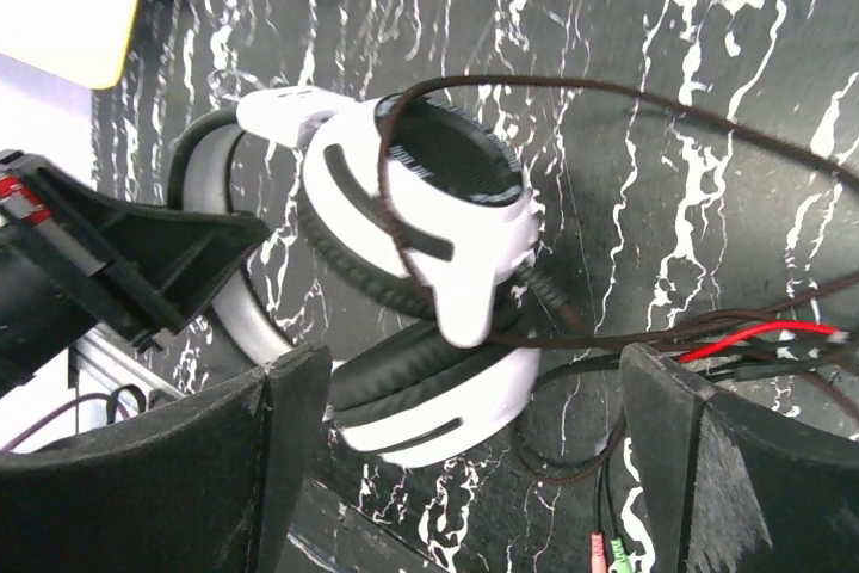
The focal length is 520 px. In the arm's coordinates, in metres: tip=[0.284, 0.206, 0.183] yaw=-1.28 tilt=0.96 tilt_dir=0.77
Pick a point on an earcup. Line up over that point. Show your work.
Earcup: pixel (412, 367)
Spot straight below the gripper: (645, 306)
Gap right in the image ~ -0.046 m
Gap up in the image ~ -0.013 m
Image right, in the arm's axes = (cos(yaw), sin(yaw)) = (cos(-1.28), sin(-1.28)) = (0.287, -0.958)
Image up, in the arm's axes = (-sin(yaw), cos(yaw)) = (0.958, 0.287)
Move = gap right * image right + gap up * image up = -0.046 * (0.287, -0.958) + (-0.013) * (0.958, 0.287) = (-0.026, 0.040) m
Goal = tip + move = (0.284, 0.206) + (-0.026, 0.040) = (0.258, 0.246) m
Distance to move = sqrt((-0.026)**2 + 0.040**2) = 0.048 m
Lined up before the move (within 0.02 m)? 0.048 >= 0.02, so no
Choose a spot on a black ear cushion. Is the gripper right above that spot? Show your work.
Black ear cushion: pixel (391, 291)
Spot straight below the gripper: (645, 306)
Gap right in the image ~ -0.048 m
Gap up in the image ~ 0.015 m
Image right, in the arm's axes = (cos(yaw), sin(yaw)) = (cos(-1.28), sin(-1.28)) = (0.287, -0.958)
Image up, in the arm's axes = (-sin(yaw), cos(yaw)) = (0.958, 0.287)
Move = gap right * image right + gap up * image up = -0.048 * (0.287, -0.958) + 0.015 * (0.958, 0.287) = (0.001, 0.050) m
Goal = tip + move = (0.284, 0.206) + (0.001, 0.050) = (0.285, 0.256) m
Distance to move = sqrt(0.001**2 + 0.050**2) = 0.050 m
Lined up (within 0.02 m)? 0.050 >= 0.02, so no
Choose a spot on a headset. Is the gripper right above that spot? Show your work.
Headset: pixel (433, 388)
Spot straight below the gripper: (645, 306)
Gap right in the image ~ -0.038 m
Gap up in the image ~ -0.021 m
Image right, in the arm's axes = (cos(yaw), sin(yaw)) = (cos(-1.28), sin(-1.28)) = (0.287, -0.958)
Image up, in the arm's axes = (-sin(yaw), cos(yaw)) = (0.958, 0.287)
Move = gap right * image right + gap up * image up = -0.038 * (0.287, -0.958) + (-0.021) * (0.958, 0.287) = (-0.031, 0.030) m
Goal = tip + move = (0.284, 0.206) + (-0.031, 0.030) = (0.253, 0.236) m
Distance to move = sqrt((-0.031)**2 + 0.030**2) = 0.043 m
Lined up (within 0.02 m)? 0.043 >= 0.02, so no
